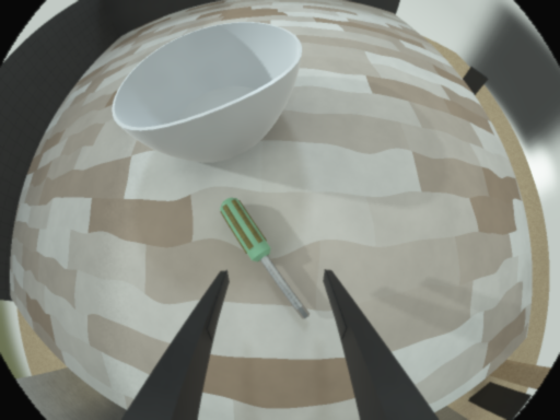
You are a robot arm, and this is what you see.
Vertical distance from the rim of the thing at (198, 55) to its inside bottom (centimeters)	8cm
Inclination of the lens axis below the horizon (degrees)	73 deg
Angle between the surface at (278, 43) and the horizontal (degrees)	82 deg
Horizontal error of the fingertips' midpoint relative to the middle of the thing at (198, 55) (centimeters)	18cm
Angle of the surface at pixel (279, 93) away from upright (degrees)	7 deg
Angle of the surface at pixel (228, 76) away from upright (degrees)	26 deg
